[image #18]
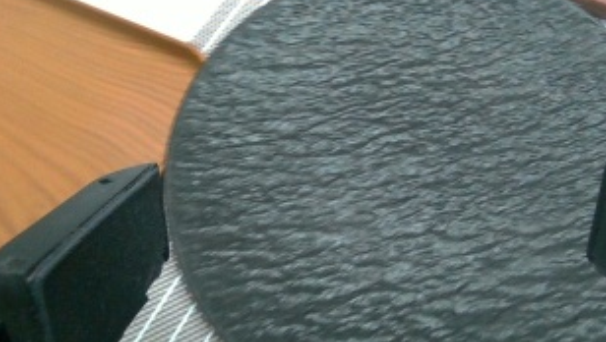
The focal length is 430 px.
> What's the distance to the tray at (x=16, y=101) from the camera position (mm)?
About 238 mm from the camera.
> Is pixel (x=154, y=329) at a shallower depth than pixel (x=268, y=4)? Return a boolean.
true
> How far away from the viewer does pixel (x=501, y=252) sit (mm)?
The depth is 159 mm.
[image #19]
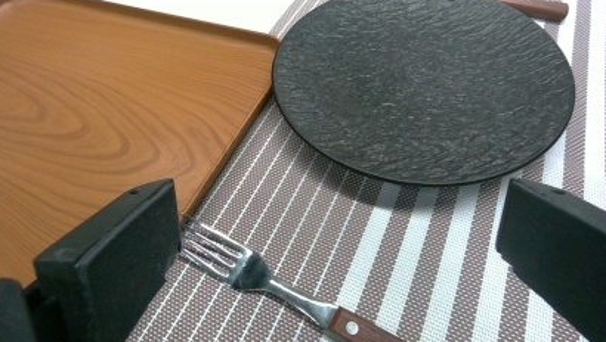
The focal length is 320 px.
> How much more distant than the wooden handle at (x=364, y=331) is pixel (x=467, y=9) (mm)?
The gap is 111 mm.
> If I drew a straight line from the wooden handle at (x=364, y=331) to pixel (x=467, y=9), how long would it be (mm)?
Estimated: 264 mm.
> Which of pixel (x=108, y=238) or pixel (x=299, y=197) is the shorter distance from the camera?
Pixel (x=108, y=238) is nearer the lens.
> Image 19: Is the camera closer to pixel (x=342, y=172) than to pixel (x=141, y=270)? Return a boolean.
false
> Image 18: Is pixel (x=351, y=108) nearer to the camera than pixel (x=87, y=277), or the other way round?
That's pixel (x=87, y=277).
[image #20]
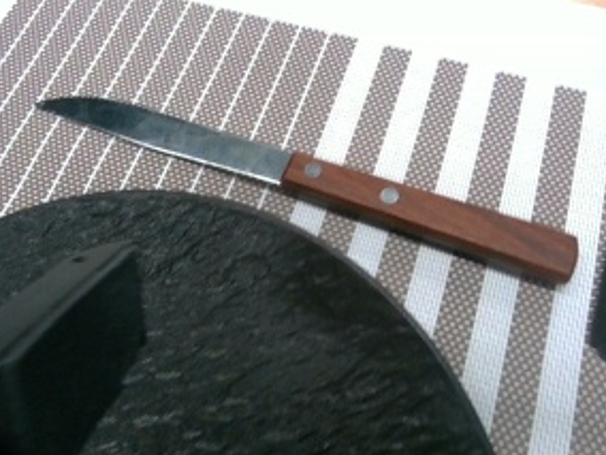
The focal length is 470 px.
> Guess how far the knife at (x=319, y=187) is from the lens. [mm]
Close to 154 mm.
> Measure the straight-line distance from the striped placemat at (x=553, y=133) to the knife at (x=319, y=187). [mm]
Just about 90 mm.
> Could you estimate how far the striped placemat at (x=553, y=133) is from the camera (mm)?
I'd estimate 166 mm.
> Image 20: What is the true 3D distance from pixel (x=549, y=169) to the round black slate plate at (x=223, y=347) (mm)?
It comes to 126 mm.
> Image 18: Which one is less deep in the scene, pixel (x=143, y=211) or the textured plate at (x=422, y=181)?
Pixel (x=143, y=211) sits closer.
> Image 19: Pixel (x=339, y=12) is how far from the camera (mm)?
I'd estimate 279 mm.
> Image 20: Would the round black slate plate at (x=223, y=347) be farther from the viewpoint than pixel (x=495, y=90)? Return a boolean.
false
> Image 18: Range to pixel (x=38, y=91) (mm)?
About 239 mm.
